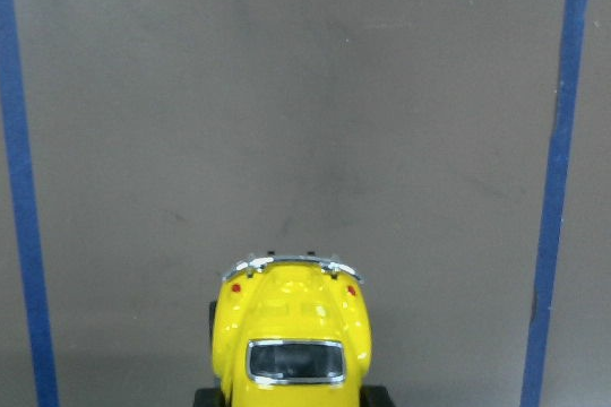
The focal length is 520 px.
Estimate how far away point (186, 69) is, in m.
0.221
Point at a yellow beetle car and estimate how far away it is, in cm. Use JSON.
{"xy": [290, 321], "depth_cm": 15.1}
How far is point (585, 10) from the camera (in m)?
0.225
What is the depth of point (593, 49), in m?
0.229
